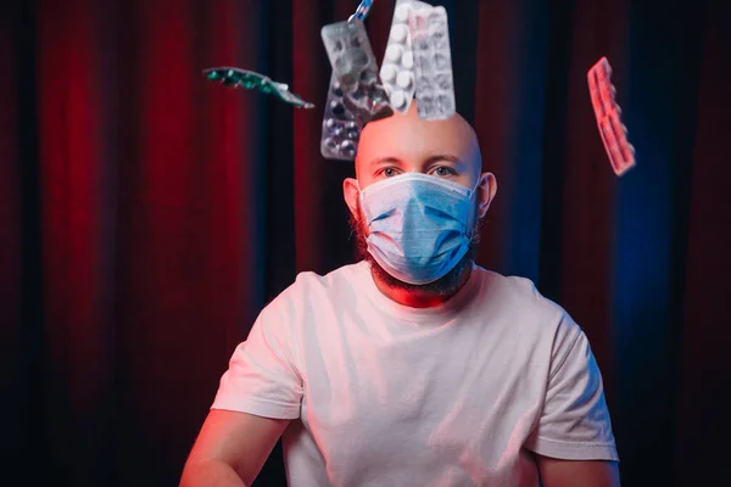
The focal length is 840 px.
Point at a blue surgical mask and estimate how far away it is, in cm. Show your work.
Pixel: (418, 225)
Opposite edges: (363, 213), (472, 235)
Size in the image = sqrt((472 - 363)^2 + (235 - 213)^2) = 111 px
Actual size: about 12.3 cm
Depth = focal length * actual size / size in the image = 840 * 12.3 / 111 = 93.1 cm
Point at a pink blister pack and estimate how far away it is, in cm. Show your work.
Pixel: (609, 117)
Opposite edges: (596, 63), (624, 172)
Size in the image = sqrt((624 - 596)^2 + (172 - 63)^2) = 113 px
Actual size: about 14.1 cm
Depth = focal length * actual size / size in the image = 840 * 14.1 / 113 = 104.8 cm
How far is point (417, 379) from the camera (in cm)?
96.4
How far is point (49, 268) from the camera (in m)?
1.297
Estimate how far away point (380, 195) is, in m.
0.945
